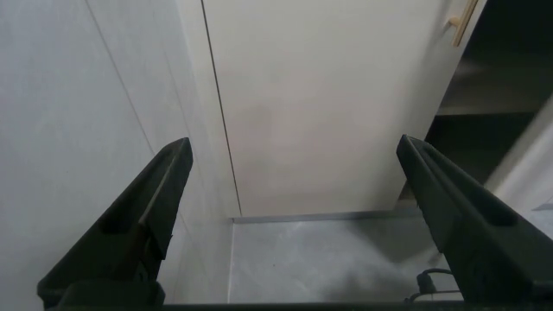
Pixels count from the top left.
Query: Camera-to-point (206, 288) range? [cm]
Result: about 47.1 cm
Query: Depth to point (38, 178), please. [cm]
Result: about 13.9 cm
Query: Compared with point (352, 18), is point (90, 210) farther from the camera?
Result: nope
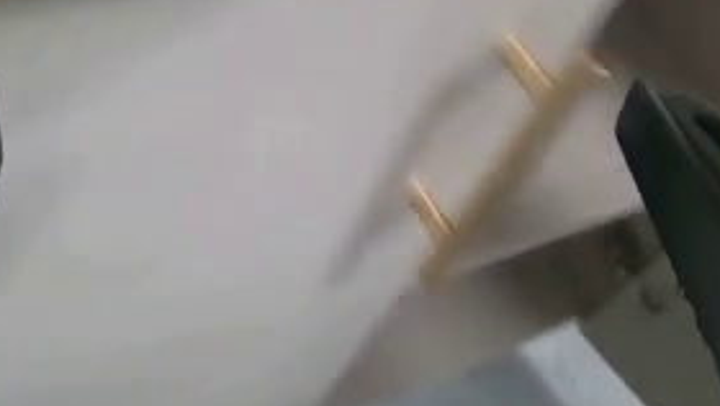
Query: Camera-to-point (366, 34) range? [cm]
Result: about 25.6 cm
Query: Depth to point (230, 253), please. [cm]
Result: about 34.2 cm
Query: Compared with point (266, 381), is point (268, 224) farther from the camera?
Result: nope
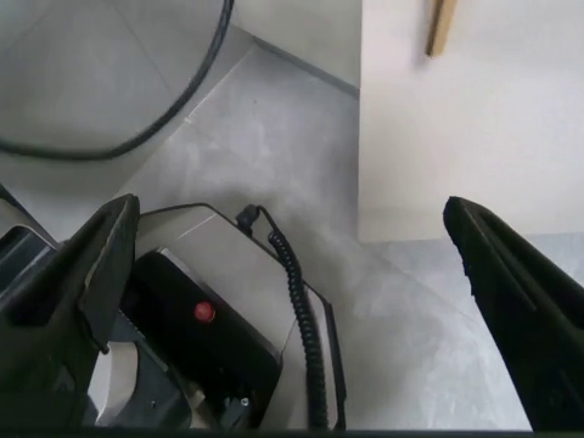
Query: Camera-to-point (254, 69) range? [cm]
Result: about 95.1 cm
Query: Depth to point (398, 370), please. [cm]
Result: about 69.5 cm
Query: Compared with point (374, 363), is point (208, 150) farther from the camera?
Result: yep
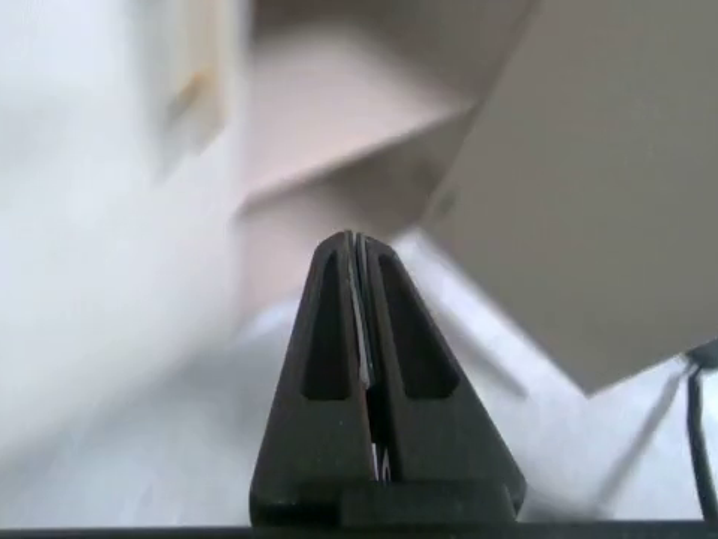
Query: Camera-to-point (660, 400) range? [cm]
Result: about 98.5 cm
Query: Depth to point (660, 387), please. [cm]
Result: about 100.2 cm
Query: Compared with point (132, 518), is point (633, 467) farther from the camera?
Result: yep
